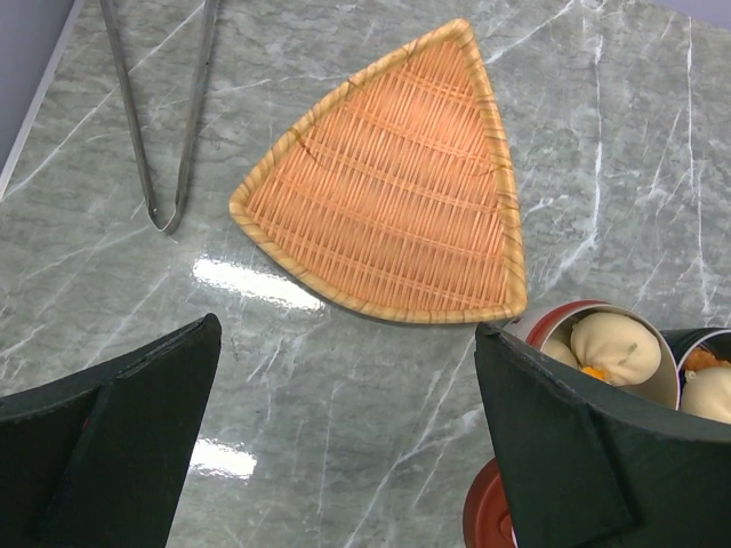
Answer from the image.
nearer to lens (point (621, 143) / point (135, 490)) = Point (135, 490).
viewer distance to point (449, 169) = 36.7 cm.
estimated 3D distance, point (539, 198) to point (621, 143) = 10.5 cm.
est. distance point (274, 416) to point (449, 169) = 24.0 cm.
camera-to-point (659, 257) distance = 40.7 cm.
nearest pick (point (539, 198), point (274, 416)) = Point (274, 416).
